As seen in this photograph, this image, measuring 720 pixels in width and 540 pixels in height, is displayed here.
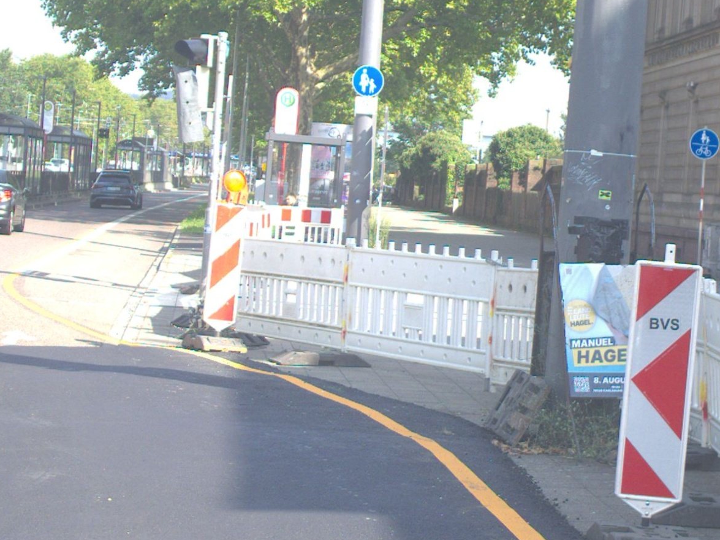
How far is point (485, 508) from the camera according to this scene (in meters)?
9.84

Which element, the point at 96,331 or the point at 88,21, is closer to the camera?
the point at 96,331

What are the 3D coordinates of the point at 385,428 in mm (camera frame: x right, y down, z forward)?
(153, 952, 12749)

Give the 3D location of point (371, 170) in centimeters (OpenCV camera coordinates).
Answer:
(21, -189, 4007)

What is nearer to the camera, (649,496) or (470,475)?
(649,496)

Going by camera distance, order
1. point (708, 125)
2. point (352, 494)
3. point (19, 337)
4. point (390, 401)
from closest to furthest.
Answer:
point (352, 494) → point (390, 401) → point (19, 337) → point (708, 125)

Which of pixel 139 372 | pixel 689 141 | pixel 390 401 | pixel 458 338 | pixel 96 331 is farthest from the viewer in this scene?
pixel 689 141

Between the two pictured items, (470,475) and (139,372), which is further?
(139,372)

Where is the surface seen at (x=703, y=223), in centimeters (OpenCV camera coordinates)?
(771, -104, 4719)

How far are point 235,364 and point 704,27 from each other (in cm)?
3232

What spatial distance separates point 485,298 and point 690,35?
33.8 meters

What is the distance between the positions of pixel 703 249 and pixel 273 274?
28.2 metres

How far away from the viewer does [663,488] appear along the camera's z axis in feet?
30.3

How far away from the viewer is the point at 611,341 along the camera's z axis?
12.7 meters

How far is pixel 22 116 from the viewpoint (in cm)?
7625

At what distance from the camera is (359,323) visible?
1851 centimetres

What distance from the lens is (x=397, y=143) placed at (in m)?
39.2

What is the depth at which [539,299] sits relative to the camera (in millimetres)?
16120

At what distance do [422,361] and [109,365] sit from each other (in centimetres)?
344

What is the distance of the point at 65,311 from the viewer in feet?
74.3

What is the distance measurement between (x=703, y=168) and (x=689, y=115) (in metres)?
2.25

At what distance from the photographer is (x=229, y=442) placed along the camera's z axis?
1153 centimetres

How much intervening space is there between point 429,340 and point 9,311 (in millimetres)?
6218
